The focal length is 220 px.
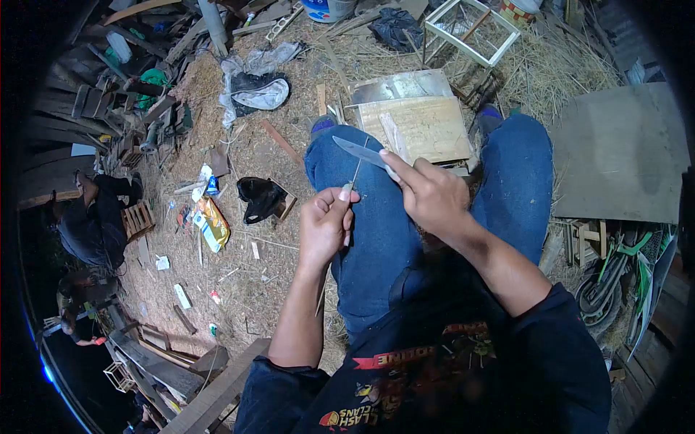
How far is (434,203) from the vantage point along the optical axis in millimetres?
284

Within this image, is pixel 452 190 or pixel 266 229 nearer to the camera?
pixel 452 190

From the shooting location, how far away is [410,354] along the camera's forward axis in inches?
11.37

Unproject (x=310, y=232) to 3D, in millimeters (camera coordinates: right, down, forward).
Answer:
(-62, 12, 297)

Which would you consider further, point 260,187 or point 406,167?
point 260,187

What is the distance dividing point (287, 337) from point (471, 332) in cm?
27.9

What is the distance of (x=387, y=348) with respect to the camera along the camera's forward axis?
32.0 centimetres

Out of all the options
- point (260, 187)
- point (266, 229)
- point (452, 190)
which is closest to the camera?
point (452, 190)

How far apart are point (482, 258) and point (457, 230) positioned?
2.35 inches

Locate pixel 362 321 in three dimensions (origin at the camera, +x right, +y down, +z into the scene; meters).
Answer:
(0.013, 0.193, 0.409)

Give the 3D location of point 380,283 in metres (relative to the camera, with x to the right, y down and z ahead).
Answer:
(0.043, 0.103, 0.373)

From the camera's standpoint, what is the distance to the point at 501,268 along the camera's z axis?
269 millimetres

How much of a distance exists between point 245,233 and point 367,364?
0.864 meters

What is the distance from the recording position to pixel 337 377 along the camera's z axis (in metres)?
0.287

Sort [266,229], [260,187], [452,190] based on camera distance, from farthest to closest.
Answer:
[266,229]
[260,187]
[452,190]

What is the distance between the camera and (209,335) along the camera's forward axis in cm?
109.5

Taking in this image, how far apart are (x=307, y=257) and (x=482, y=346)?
0.266 m

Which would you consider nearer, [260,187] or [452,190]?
[452,190]

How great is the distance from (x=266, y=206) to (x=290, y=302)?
525mm

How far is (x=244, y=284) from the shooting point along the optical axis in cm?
97.2

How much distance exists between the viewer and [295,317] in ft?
1.027

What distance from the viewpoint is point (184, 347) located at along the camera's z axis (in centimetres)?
116.9

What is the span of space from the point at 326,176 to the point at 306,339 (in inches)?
10.43
